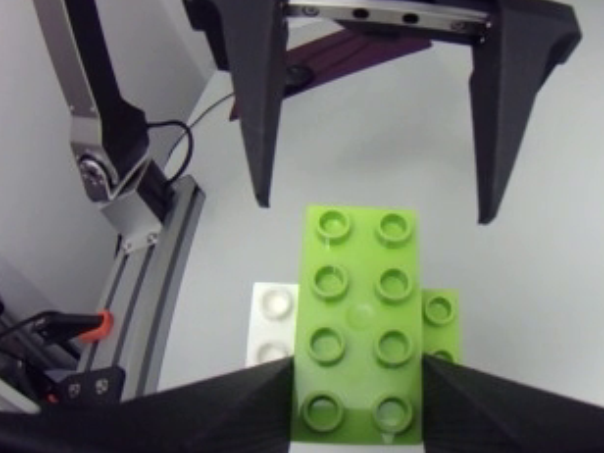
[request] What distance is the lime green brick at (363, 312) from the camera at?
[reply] Maybe 11.5 cm.
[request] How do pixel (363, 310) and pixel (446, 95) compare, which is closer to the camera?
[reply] Pretty sure it's pixel (363, 310).
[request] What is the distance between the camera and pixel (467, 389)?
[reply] It's 6.9 cm away.
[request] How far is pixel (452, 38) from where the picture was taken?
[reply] 16.9 cm.
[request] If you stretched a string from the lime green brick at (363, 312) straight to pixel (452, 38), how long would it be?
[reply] Roughly 12.4 cm.
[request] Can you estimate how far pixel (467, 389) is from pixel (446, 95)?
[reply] Around 50.2 cm.
